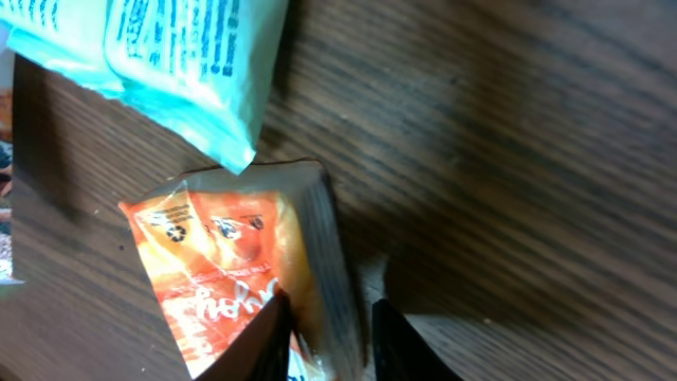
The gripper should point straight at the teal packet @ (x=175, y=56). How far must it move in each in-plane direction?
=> Move 3.2 centimeters to the left and 6.7 centimeters up to align with the teal packet @ (x=175, y=56).
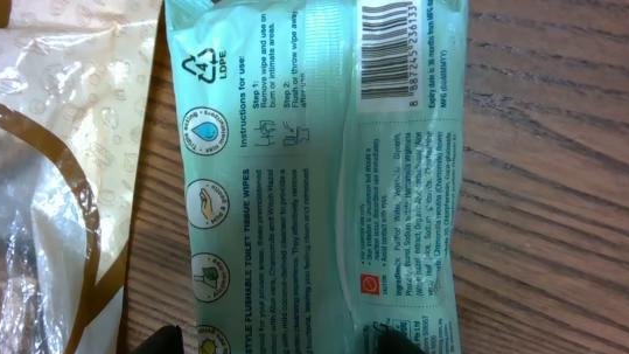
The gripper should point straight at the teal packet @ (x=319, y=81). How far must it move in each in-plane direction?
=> Move 0.9 centimeters to the right and 6.1 centimeters up to align with the teal packet @ (x=319, y=81).
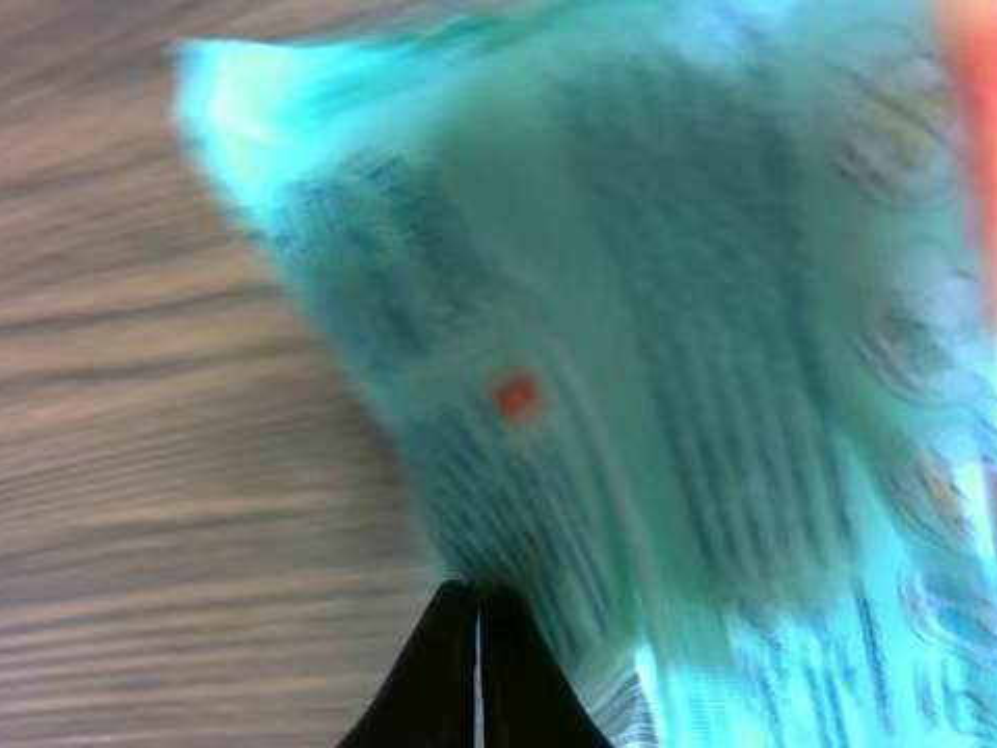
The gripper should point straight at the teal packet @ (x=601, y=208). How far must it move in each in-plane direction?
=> Move 1.6 centimeters to the right and 5.3 centimeters up to align with the teal packet @ (x=601, y=208).
